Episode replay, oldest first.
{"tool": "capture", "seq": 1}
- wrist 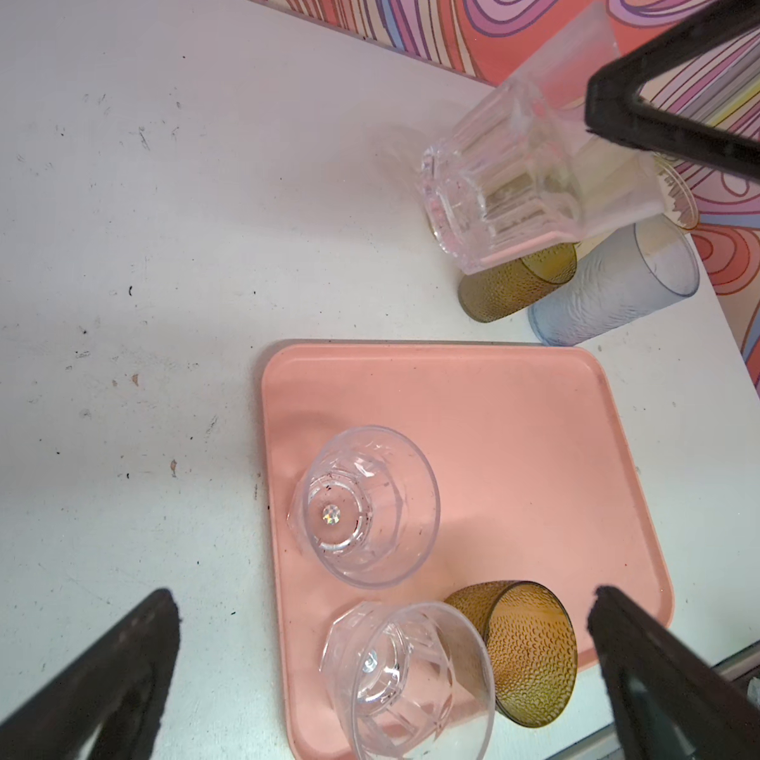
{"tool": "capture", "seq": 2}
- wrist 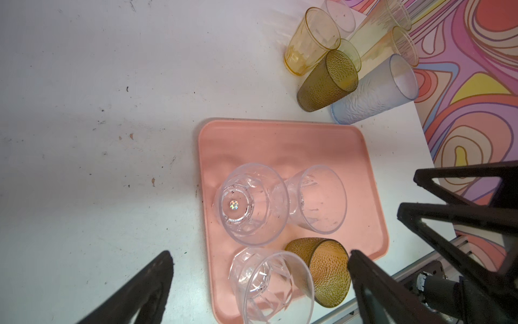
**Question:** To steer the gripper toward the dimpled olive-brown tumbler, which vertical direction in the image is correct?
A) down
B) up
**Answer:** B

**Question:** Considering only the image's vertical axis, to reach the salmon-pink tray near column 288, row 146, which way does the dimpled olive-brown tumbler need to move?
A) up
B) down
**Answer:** B

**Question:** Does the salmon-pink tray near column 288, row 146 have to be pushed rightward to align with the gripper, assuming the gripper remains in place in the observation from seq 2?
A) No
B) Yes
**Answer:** A

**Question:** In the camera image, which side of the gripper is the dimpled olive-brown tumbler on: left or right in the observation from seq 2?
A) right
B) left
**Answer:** A

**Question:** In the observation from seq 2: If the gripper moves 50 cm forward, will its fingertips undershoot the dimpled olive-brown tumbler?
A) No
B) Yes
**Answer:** A

